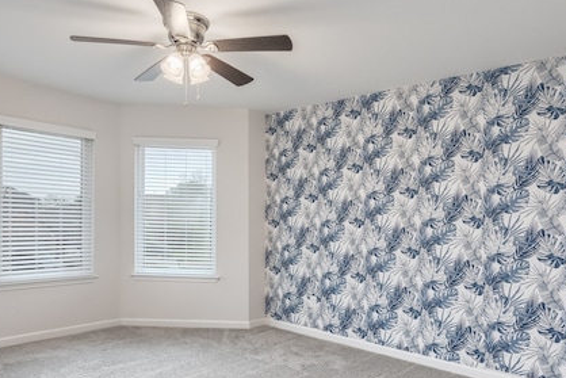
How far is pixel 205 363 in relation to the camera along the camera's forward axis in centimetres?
348

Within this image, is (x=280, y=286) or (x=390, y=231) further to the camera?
(x=280, y=286)

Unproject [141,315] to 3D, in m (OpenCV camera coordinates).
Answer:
(-1.55, 1.38, 4.57)

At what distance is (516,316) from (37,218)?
4.15m

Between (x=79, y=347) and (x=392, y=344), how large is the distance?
2.84 m

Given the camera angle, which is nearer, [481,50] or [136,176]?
[481,50]

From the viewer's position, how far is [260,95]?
428 centimetres

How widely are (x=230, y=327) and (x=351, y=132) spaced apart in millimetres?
2379

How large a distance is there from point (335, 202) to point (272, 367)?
67.8 inches

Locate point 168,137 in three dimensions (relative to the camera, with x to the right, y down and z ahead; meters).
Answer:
(-1.24, -0.55, 4.66)

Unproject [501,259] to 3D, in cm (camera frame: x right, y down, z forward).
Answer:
(163, 54, 344)

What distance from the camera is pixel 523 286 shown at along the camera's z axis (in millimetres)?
3335

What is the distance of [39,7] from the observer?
2480mm

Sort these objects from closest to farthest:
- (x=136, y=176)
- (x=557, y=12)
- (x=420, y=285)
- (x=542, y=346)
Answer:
(x=557, y=12) → (x=542, y=346) → (x=420, y=285) → (x=136, y=176)

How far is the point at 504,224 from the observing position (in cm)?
344

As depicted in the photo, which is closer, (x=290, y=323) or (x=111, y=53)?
(x=111, y=53)

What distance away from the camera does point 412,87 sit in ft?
13.1

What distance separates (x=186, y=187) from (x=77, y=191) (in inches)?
43.7

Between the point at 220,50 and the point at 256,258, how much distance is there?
2758 millimetres

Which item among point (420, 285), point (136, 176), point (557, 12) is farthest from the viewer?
point (136, 176)

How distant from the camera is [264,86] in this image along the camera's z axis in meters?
3.98

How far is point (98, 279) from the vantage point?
173 inches

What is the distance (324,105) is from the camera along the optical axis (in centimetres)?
458
